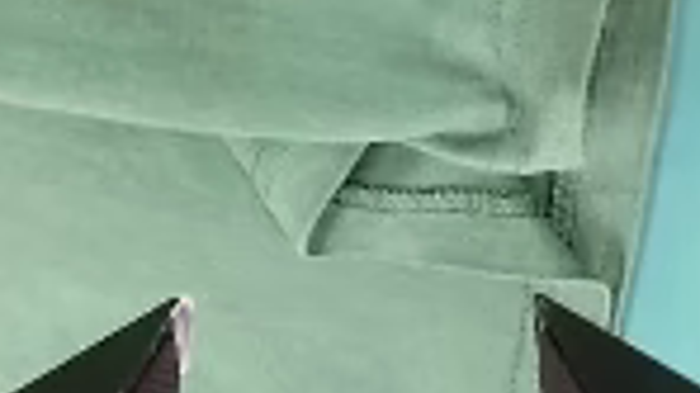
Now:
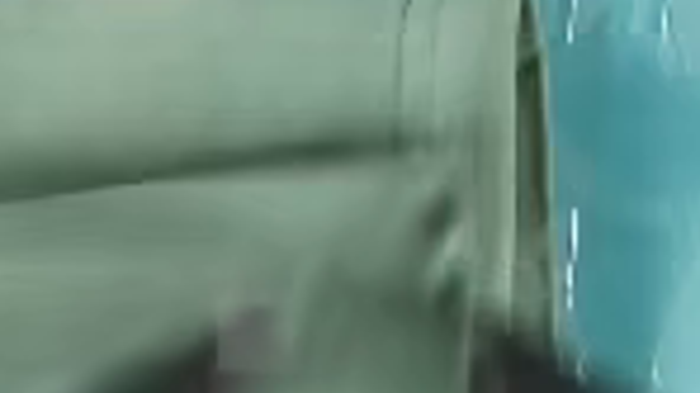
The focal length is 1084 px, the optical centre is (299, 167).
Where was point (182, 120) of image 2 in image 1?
out of view
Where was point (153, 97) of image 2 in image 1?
out of view
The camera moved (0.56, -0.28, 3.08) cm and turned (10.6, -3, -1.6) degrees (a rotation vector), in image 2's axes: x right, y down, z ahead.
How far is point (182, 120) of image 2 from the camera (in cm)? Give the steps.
Same point in image 1: out of view, so can't triangulate
Depth by eye ≈ 23.5 cm
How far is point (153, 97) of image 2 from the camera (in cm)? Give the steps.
Same point in image 1: out of view, so can't triangulate
Depth by eye ≈ 23.6 cm
